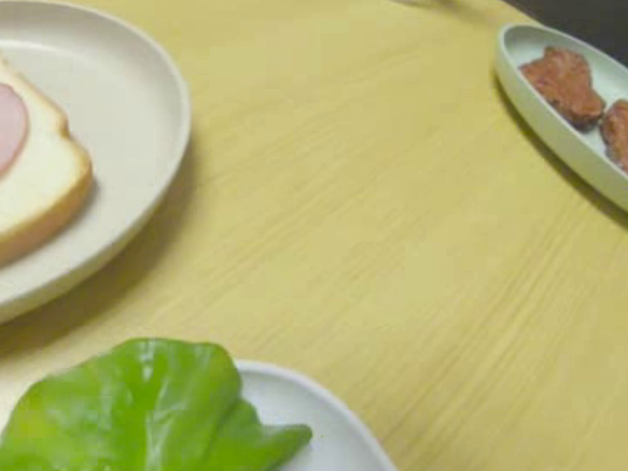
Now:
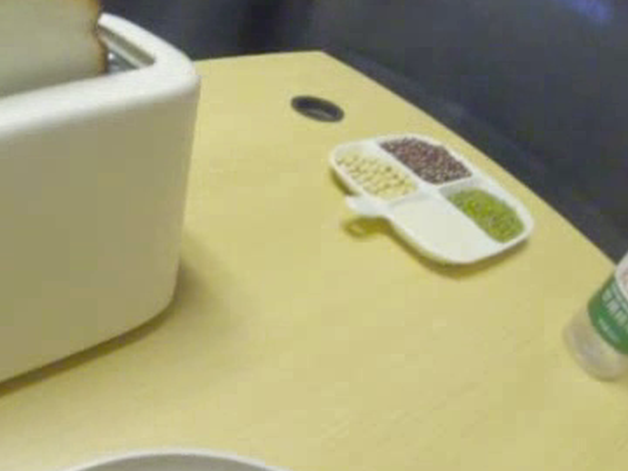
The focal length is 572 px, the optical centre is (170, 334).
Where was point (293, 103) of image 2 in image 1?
out of view
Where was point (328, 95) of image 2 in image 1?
out of view
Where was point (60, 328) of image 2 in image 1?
out of view
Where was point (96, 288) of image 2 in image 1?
out of view
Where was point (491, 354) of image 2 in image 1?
out of view
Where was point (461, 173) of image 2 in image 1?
out of view
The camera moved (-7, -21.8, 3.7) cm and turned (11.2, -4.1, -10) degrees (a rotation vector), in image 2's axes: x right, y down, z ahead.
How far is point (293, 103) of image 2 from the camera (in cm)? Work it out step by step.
In image 1: out of view, so can't triangulate
Depth by eye ~ 53.9 cm
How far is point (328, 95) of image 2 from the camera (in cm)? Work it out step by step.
In image 1: out of view, so can't triangulate
Depth by eye ~ 56.5 cm
